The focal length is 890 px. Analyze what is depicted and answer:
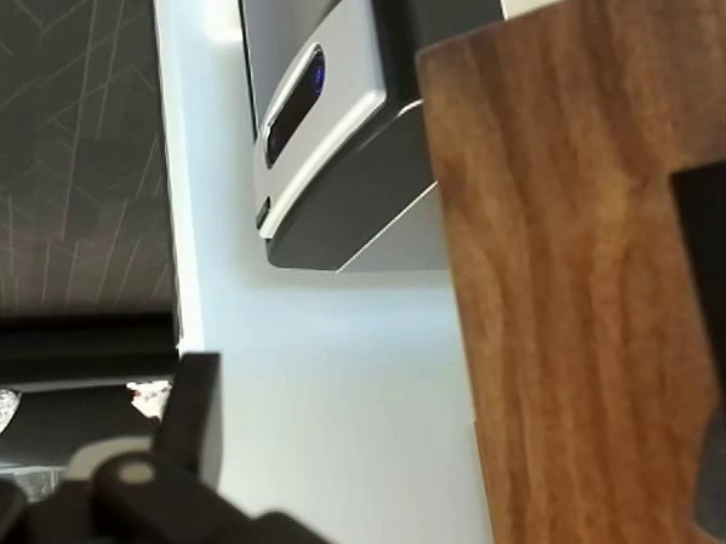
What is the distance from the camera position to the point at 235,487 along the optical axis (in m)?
0.95

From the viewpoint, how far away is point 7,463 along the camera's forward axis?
5279mm

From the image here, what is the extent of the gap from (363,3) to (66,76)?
2491 mm

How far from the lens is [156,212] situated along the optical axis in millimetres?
4011

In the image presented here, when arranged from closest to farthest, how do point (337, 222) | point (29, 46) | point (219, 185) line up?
point (337, 222), point (219, 185), point (29, 46)

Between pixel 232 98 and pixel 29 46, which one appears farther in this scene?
pixel 29 46

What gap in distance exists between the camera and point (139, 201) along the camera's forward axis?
151.96 inches

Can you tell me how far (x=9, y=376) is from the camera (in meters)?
5.05

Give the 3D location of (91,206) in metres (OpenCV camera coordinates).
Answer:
(-1.201, -0.290, 3.839)

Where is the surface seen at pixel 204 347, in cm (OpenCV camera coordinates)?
(-17.8, 8.4, 97.6)

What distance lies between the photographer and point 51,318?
205.63 inches

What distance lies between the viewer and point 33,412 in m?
5.29

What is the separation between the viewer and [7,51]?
2.66 m

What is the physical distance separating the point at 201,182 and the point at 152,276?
392.5 cm

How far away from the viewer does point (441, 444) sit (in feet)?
3.38

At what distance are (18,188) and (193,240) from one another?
9.393ft

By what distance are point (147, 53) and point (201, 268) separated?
2012 mm

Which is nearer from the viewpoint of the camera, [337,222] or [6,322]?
[337,222]

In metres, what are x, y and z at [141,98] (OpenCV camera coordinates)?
(-0.782, -0.609, 3.073)

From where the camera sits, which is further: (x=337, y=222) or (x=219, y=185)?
(x=219, y=185)

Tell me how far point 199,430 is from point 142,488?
0.75 inches

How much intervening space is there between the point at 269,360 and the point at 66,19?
6.393ft

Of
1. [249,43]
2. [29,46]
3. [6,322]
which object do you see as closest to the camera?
[249,43]
